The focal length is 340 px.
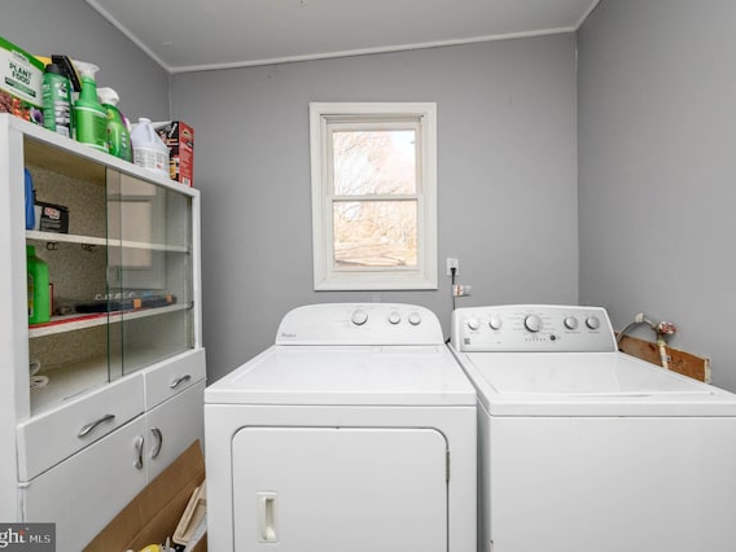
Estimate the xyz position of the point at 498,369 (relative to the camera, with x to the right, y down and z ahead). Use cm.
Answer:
(43, 31, 112)

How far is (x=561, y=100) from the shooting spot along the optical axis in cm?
187

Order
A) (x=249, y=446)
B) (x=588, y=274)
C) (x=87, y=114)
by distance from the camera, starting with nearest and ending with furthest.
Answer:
(x=249, y=446), (x=87, y=114), (x=588, y=274)

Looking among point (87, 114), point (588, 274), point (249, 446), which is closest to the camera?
point (249, 446)

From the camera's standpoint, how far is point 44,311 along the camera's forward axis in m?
1.09

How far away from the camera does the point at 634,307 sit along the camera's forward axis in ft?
4.72

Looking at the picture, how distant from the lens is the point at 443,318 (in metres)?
1.95

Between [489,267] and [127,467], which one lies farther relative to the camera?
[489,267]

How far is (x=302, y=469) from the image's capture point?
893 millimetres

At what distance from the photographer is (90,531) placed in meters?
1.09

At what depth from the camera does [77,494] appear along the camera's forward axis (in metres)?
1.05

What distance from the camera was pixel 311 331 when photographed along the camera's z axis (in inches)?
62.1

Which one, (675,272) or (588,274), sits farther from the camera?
(588,274)

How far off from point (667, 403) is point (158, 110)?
249cm

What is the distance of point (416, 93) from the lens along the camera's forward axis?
192 centimetres

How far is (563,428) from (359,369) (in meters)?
0.59

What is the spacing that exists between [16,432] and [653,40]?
2421 mm

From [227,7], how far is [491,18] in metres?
1.26

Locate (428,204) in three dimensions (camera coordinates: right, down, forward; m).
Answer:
(0.34, -0.40, 1.93)

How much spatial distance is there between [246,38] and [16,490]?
1.96 meters

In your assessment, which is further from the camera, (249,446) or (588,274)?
(588,274)

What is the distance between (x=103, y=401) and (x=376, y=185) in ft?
5.17

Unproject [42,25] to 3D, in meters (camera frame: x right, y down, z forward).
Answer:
(-1.22, -0.94, 1.35)
